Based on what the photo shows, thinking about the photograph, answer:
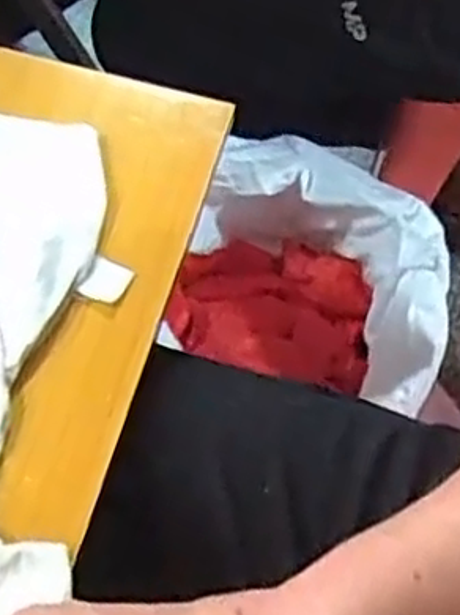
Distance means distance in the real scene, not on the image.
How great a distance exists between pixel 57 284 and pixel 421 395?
370 millimetres

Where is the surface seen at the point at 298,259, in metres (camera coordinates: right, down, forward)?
(0.068, -0.049, 0.960)

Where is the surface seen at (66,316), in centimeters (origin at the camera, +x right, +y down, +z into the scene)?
(-7.3, 0.3, 44.2)

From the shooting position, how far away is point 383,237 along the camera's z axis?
815 mm

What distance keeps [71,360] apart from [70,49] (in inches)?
24.58

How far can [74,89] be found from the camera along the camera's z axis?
51.3 centimetres

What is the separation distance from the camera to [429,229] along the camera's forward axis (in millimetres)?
788

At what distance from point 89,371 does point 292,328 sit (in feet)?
1.51

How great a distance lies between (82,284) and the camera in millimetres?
450

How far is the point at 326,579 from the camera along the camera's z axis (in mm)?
316

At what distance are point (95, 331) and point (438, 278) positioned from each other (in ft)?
1.30

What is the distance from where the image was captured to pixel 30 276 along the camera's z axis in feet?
1.47

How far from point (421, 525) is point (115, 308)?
0.18 metres

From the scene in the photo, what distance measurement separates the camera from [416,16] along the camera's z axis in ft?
2.68

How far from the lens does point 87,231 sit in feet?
1.50

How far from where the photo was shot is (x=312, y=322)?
35.37 inches

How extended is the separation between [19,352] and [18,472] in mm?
50

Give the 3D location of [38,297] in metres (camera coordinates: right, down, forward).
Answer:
(-0.086, -0.006, 0.442)
